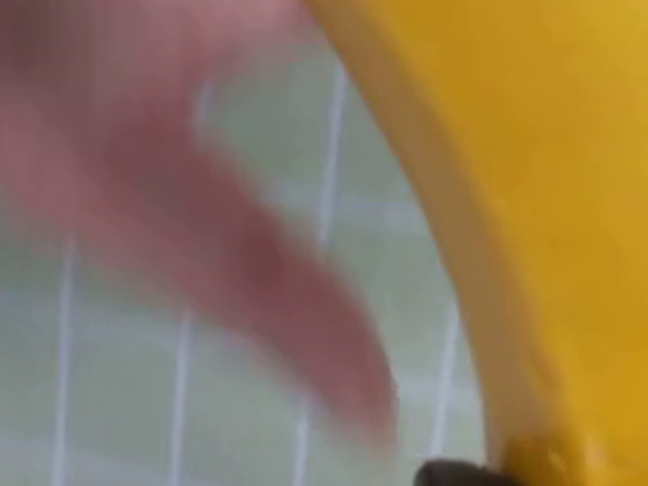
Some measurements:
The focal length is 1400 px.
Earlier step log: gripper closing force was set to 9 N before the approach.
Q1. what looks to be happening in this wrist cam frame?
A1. Someone seems to be reaching in near a large curved object, though the blur hides exactly what they're doing.

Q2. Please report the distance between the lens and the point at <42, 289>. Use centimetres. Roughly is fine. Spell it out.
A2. Forty-five centimetres

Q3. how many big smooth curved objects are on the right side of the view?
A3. There is one.

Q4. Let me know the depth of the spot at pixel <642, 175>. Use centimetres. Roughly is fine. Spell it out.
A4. Nine centimetres

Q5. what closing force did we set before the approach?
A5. The closing force was set to 9 N.

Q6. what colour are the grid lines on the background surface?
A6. The grid lines are white.

